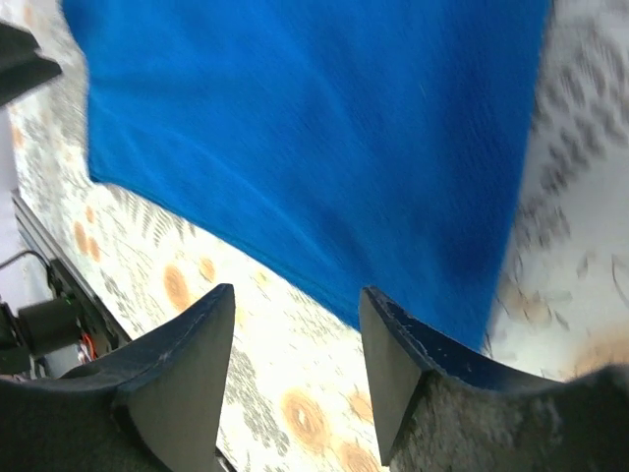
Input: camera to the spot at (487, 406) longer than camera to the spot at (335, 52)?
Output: no
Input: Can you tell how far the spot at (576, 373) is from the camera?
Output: 14.1 cm
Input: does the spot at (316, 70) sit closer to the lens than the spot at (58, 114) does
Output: yes
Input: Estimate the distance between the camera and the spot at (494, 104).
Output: 13.8 cm
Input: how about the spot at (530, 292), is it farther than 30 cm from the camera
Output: no
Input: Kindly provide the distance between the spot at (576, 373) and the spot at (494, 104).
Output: 9.1 cm
